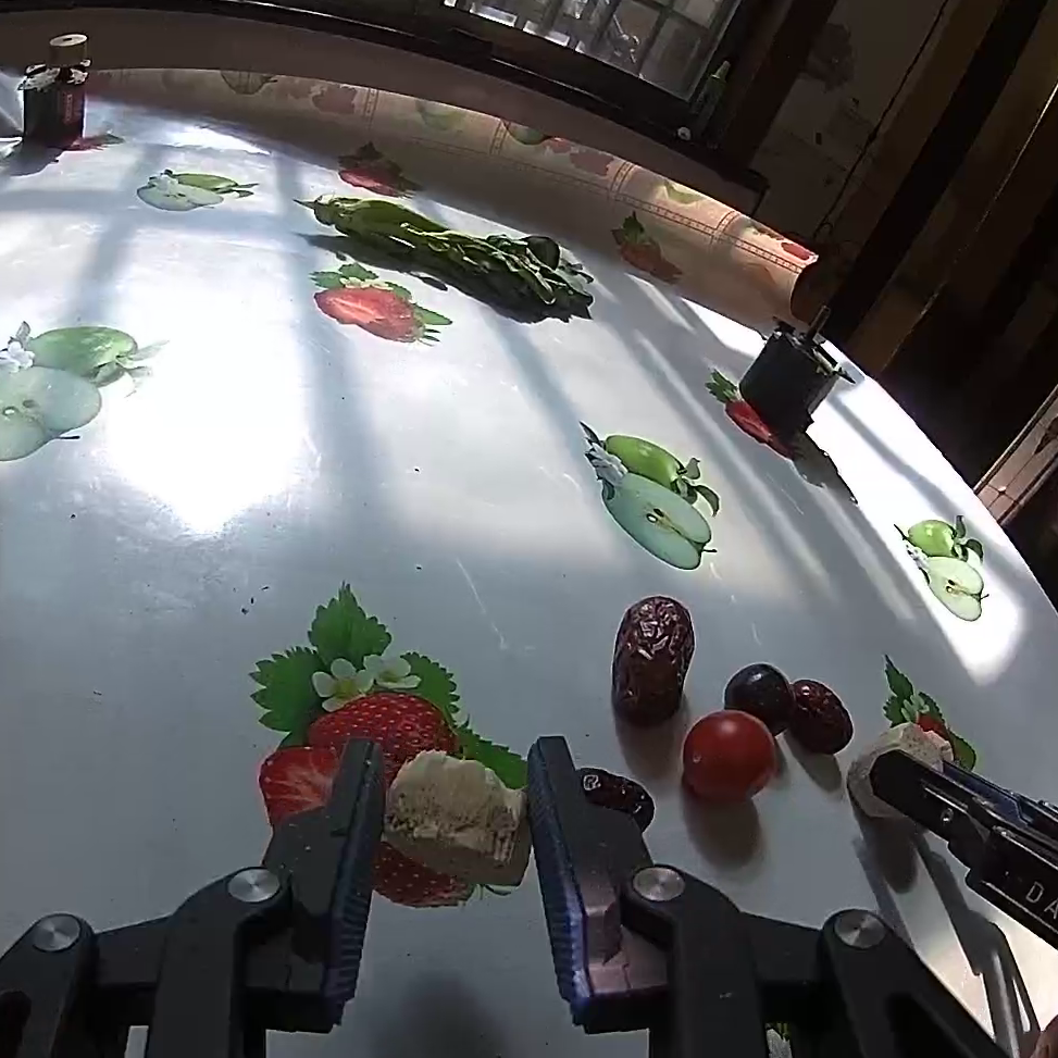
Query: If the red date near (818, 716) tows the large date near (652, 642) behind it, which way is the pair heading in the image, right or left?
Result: Right.
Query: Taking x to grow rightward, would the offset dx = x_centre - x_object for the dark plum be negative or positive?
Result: Negative.
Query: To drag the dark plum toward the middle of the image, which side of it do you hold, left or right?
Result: Left.
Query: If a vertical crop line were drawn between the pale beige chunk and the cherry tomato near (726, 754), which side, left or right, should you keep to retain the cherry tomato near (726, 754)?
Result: Right.
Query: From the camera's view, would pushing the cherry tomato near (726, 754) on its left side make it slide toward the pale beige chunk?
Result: No.
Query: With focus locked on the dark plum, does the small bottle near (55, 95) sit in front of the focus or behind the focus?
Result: Behind the focus.
